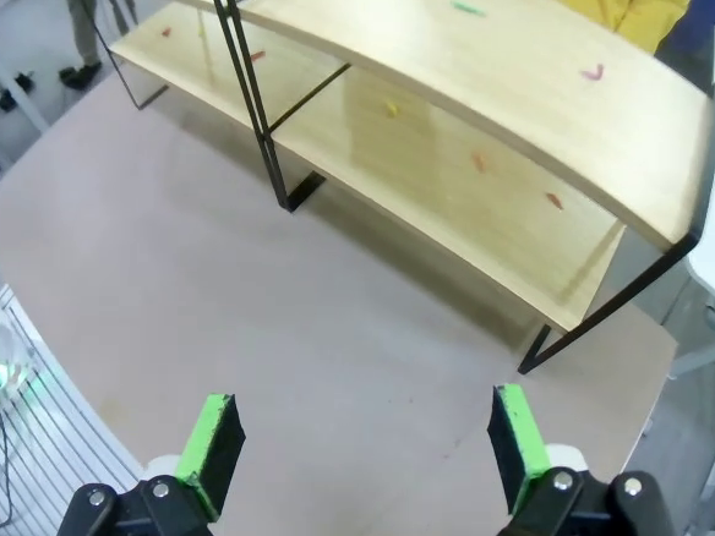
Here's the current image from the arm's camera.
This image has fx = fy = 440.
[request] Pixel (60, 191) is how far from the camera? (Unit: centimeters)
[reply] Roughly 68.4 centimeters.
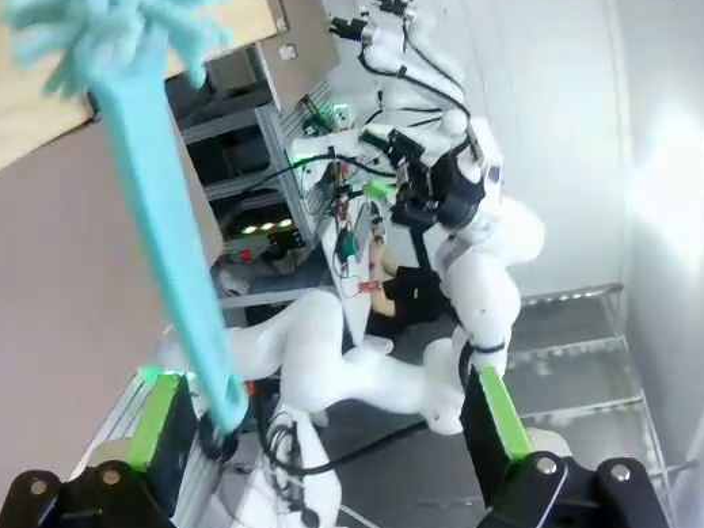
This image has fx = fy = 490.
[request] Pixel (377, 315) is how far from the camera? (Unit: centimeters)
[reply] Roughly 276.7 centimeters.
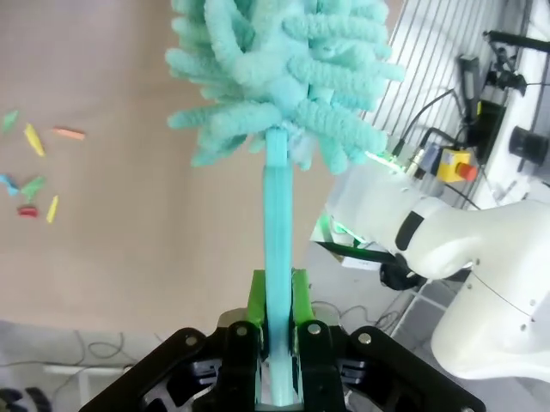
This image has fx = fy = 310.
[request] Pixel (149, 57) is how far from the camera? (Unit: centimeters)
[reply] Roughly 21.9 centimeters.
